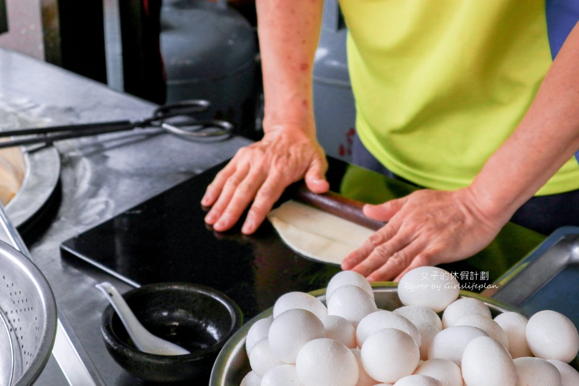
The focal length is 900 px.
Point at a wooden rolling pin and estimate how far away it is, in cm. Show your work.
Location: (335, 205)
Edges: (289, 187), (383, 225)
Size in pixels = sqrt((383 - 289)^2 + (225 - 187)^2) = 101 px
Physical size ≈ 13.7 cm
Depth = focal length * physical size / size in pixels = 900 * 13.7 / 101 = 122.1 cm
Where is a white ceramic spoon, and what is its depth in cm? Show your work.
Location: (137, 327)
Edges: (97, 285), (167, 354)
Size in pixels = sqrt((167 - 97)^2 + (354 - 285)^2) = 98 px
Physical size ≈ 10.5 cm
Depth = focal length * physical size / size in pixels = 900 * 10.5 / 98 = 96.4 cm
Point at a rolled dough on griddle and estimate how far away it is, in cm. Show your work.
Location: (317, 232)
Edges: (267, 216), (360, 244)
Size in pixels = sqrt((360 - 267)^2 + (244 - 216)^2) = 97 px
Physical size ≈ 12.8 cm
Depth = focal length * physical size / size in pixels = 900 * 12.8 / 97 = 118.8 cm
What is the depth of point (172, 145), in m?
1.415
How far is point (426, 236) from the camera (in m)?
1.108
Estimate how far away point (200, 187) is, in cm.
128.3
